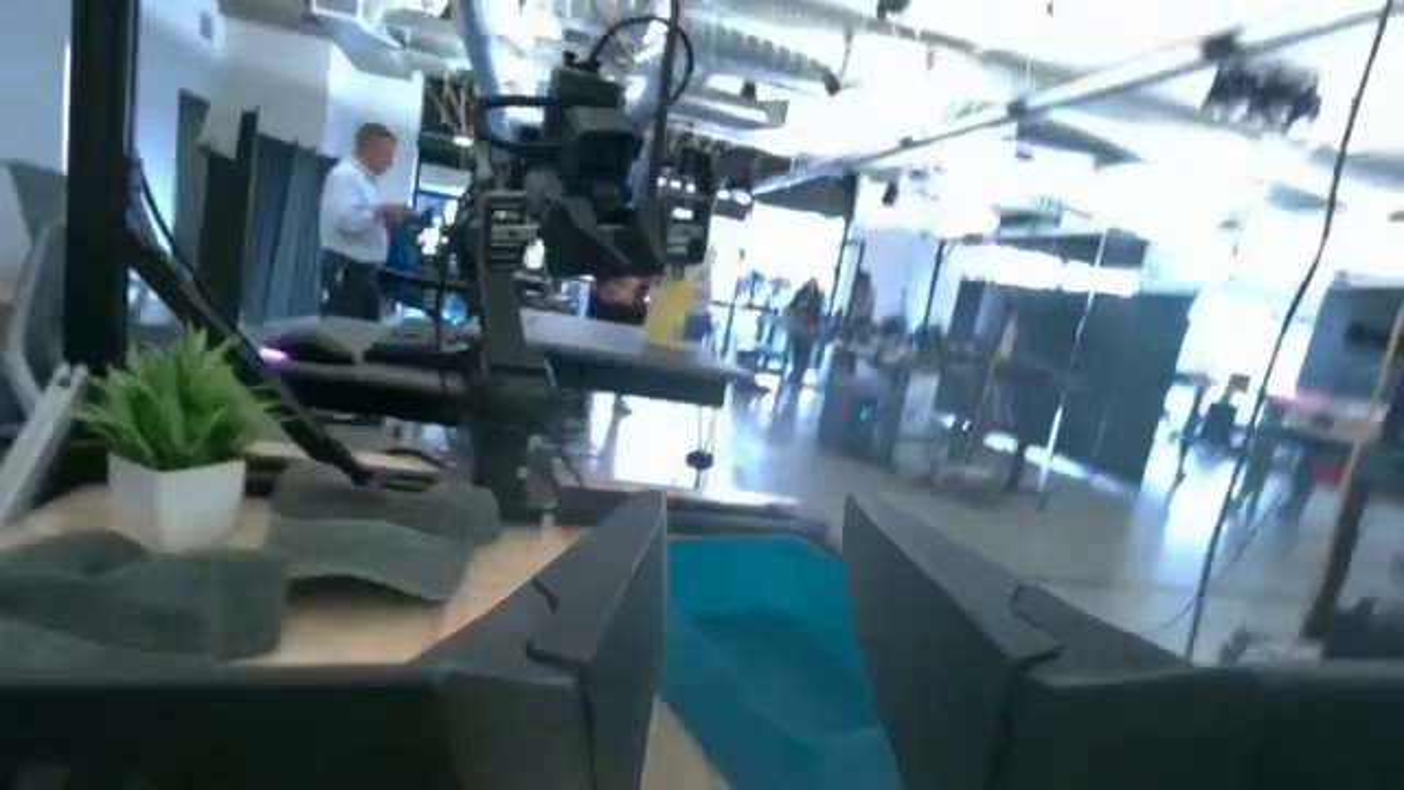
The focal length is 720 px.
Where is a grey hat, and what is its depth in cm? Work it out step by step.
Position in the image: (91, 589)
Edges: (132, 649), (146, 551)
Size in the image = sqrt((146 - 132)**2 + (649 - 551)**2) = 99 px
Actual size ~ 5.7 cm
Distance from the camera = focal length * actual size / size in the image = 720 * 5.7 / 99 = 41.5 cm
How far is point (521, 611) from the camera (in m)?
0.067
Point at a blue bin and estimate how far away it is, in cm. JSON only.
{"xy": [768, 753], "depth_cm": 36.7}
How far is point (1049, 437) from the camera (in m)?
3.842
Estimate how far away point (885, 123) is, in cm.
431.4
